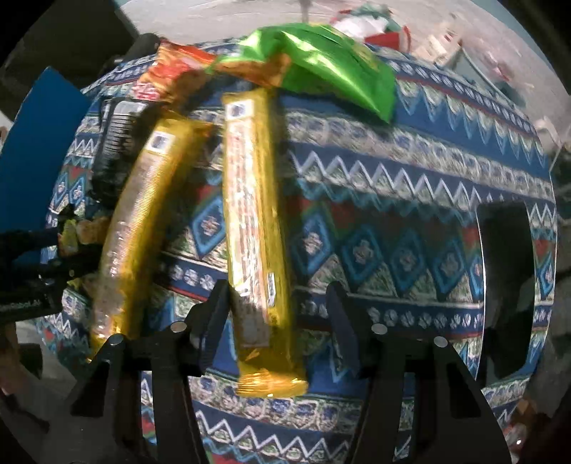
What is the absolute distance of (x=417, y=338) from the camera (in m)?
0.119

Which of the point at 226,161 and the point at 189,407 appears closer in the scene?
the point at 189,407

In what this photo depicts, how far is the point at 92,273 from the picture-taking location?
12.4 centimetres

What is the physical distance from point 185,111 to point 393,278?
0.732 feet

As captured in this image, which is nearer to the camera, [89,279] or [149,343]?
[149,343]

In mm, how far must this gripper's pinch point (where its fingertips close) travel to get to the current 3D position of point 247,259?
31

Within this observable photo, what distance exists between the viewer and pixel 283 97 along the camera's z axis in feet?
0.526

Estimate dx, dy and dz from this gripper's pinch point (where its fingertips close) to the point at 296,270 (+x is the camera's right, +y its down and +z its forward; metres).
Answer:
(0.012, -0.011, 0.015)

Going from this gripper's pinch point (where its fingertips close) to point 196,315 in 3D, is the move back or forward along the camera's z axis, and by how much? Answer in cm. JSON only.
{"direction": "back", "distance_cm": 4.7}

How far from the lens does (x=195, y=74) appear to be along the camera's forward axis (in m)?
0.138

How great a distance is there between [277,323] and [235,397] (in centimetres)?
7.8

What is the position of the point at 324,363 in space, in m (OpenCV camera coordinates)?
(0.032, 0.088, 0.125)

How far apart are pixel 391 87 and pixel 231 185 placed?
5.36 inches

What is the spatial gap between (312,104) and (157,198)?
0.452 feet

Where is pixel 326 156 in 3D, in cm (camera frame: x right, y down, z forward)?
(3.6, -5.5, 15.2)

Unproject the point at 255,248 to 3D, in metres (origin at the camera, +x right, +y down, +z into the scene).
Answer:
(-0.011, 0.009, 0.114)

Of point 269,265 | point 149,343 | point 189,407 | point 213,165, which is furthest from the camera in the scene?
point 213,165

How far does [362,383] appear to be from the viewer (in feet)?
0.382

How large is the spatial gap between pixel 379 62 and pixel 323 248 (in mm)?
154

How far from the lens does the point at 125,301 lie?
0.117 m

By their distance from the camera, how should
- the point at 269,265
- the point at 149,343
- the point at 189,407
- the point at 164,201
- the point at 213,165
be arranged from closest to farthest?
1. the point at 189,407
2. the point at 149,343
3. the point at 269,265
4. the point at 164,201
5. the point at 213,165

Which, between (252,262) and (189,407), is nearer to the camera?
(189,407)

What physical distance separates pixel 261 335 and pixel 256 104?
0.466 ft

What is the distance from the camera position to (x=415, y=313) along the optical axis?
12.4 centimetres

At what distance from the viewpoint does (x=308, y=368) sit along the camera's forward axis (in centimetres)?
12.6

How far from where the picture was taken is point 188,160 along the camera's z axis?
0.150 meters

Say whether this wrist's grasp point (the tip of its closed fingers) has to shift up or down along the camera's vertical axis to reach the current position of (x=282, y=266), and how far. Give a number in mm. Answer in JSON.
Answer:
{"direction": "up", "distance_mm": 18}
